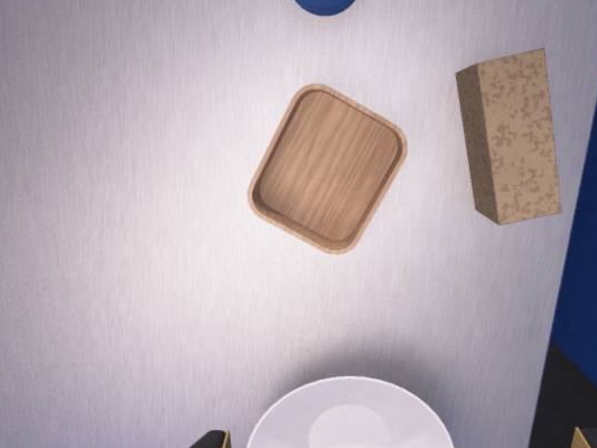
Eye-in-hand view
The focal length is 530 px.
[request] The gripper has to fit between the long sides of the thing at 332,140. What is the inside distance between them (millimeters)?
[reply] About 88 millimetres
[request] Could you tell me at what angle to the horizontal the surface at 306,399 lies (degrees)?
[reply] About 43°
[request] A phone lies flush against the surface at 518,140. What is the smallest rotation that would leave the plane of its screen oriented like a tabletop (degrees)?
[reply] About 0°
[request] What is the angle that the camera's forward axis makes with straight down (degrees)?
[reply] About 12°
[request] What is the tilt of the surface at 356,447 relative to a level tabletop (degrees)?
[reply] About 0°
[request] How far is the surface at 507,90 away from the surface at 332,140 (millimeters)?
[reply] About 142 millimetres
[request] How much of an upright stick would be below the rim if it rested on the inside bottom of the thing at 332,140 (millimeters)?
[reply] About 39 millimetres
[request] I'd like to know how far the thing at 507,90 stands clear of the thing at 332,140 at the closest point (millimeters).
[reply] About 51 millimetres
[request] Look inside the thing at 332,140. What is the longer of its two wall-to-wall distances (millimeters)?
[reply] About 104 millimetres
